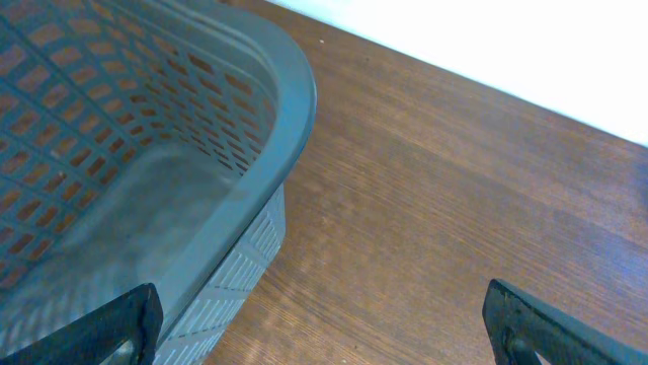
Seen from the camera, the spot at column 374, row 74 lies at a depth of 0.534 m.
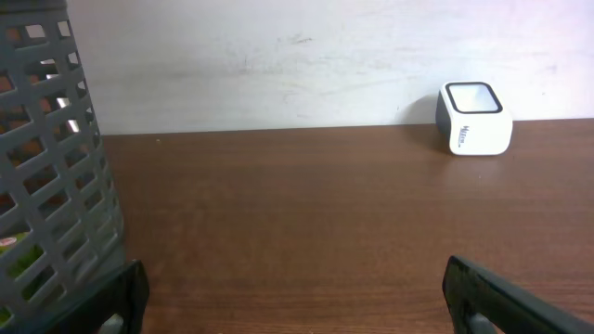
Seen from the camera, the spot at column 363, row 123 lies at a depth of 0.633 m.
